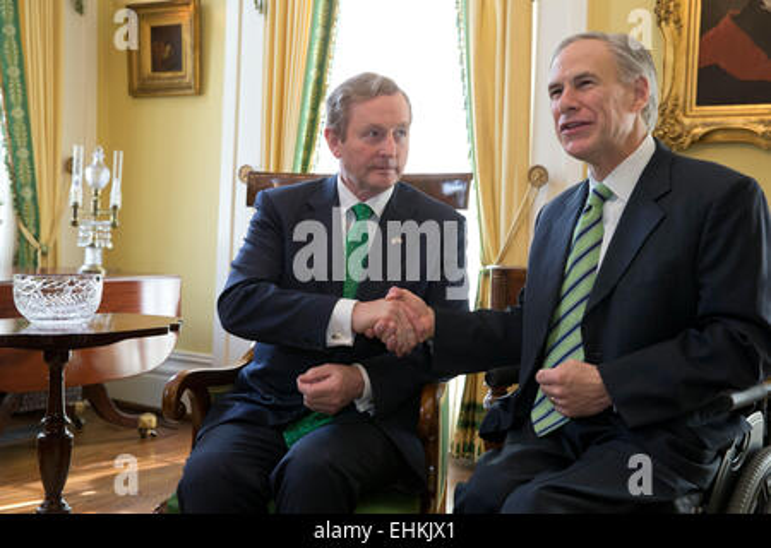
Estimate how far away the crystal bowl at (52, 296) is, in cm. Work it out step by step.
Opposite edges: (13, 297), (102, 297)
Physical span ≈ 30.5 cm
Span in pixels = 102 − 13 = 89 px
Focal length ≈ 730 px
Depth = focal length × physical span / span in pixels = 730 × 30.5 / 89 = 250.2 cm
